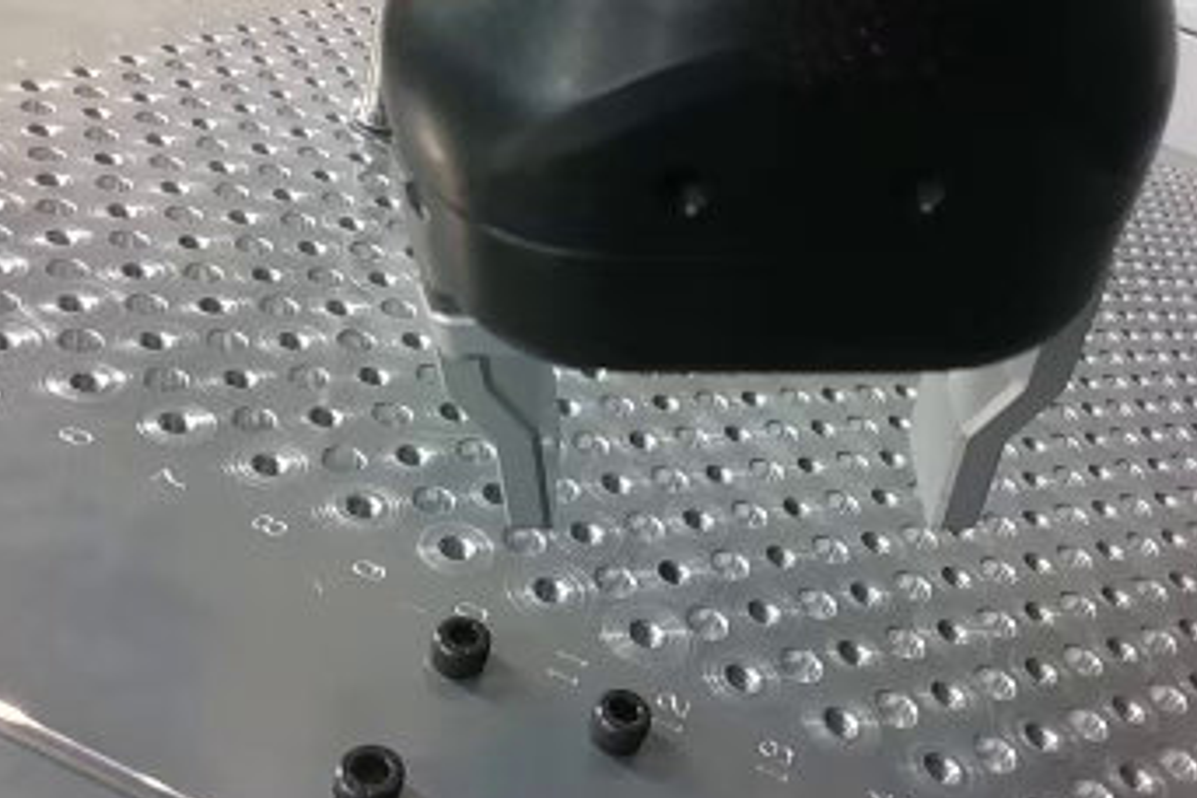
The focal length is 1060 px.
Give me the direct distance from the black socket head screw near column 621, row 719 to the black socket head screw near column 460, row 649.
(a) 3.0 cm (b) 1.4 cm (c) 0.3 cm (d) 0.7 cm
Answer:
(a)
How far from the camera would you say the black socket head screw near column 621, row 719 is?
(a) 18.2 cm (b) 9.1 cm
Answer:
(a)
